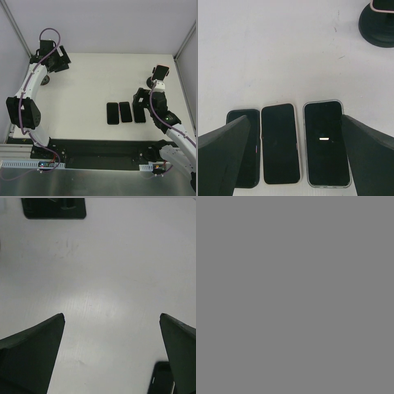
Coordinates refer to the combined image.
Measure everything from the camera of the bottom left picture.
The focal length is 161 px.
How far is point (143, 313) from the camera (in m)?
0.416
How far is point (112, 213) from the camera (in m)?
0.349
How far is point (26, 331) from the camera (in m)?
0.099
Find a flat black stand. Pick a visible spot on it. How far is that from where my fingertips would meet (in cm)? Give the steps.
Where the fingertips would meet: at (111, 317), depth ≈ 14.9 cm
Flat black stand: at (53, 207), depth ≈ 29.9 cm
Ahead = object depth - fingertip depth = 29.9 - 14.9 = 15.0 cm
Right of the fingertips ≈ -11.2 cm
Down from the fingertips ≈ -18.9 cm
Distance = √(ahead² + right² + down²) = √(15.0² + (-11.2)² + (-18.9)²) = 26.6 cm
